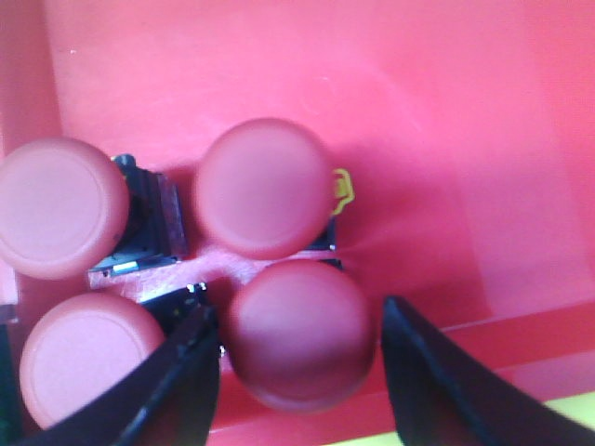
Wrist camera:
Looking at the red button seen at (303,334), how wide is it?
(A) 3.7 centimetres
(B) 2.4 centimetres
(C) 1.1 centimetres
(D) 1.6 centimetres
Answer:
(A)
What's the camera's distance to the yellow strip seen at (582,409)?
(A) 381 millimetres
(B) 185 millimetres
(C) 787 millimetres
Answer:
(B)
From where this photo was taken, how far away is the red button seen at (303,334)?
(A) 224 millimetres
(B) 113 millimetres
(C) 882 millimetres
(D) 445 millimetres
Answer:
(B)
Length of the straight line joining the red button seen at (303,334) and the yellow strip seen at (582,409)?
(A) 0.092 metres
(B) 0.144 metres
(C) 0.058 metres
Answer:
(B)
